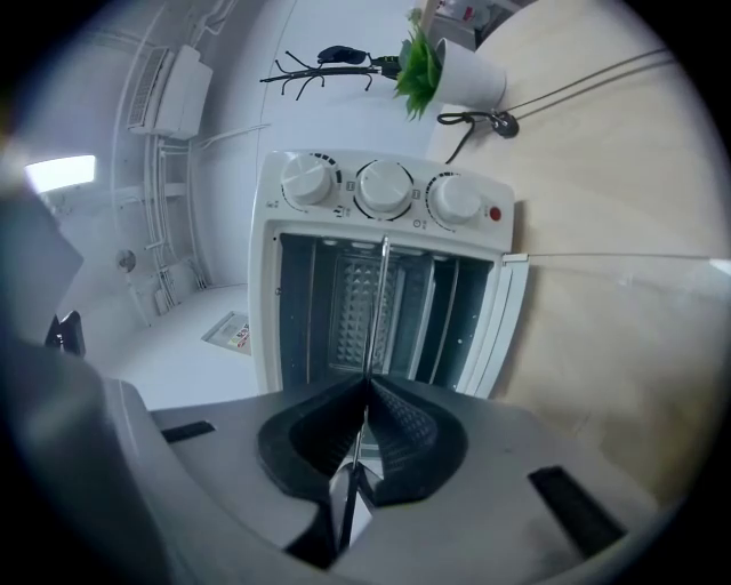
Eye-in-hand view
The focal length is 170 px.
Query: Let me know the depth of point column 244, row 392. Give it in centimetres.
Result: 83.3 centimetres
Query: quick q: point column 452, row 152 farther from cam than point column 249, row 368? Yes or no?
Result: no
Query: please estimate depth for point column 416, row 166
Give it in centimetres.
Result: 13.0 centimetres
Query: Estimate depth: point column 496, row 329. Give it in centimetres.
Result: 14.1 centimetres
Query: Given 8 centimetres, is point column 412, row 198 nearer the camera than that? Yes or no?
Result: no
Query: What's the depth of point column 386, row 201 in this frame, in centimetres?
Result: 12.1 centimetres
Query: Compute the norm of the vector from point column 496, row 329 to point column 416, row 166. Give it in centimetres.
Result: 16.9 centimetres
